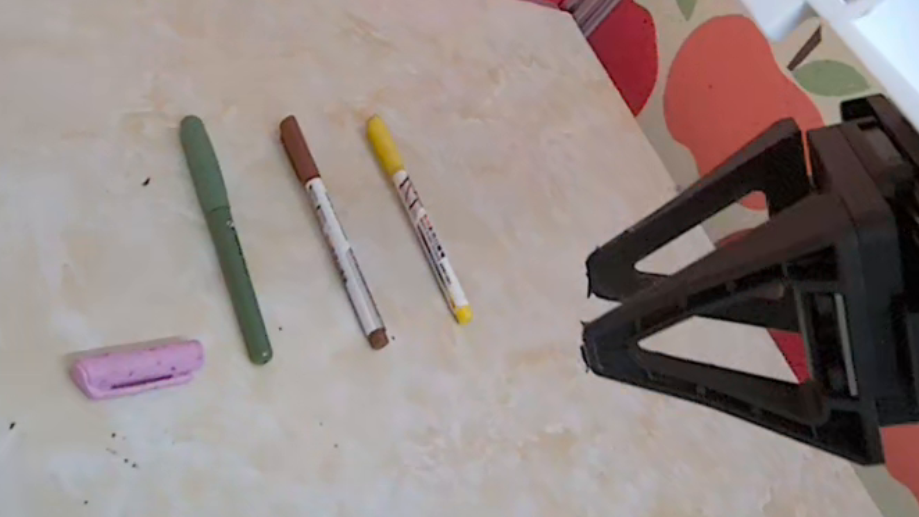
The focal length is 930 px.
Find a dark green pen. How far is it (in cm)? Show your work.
Position in the image: (197, 141)
Edge pixels: (188, 115), (263, 363)
Size in the image = sqrt((263 - 188)^2 + (363 - 115)^2) = 259 px
Actual size: about 13.6 cm
Distance from the camera = focal length * actual size / size in the image = 930 * 13.6 / 259 = 48.8 cm
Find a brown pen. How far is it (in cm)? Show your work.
Position in the image: (290, 135)
Edge pixels: (285, 119), (381, 348)
Size in the image = sqrt((381 - 285)^2 + (348 - 119)^2) = 248 px
Actual size: about 14.1 cm
Distance from the camera = focal length * actual size / size in the image = 930 * 14.1 / 248 = 52.9 cm
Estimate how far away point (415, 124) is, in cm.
66.5
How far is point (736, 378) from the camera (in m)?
0.26
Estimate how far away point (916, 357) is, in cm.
22.7
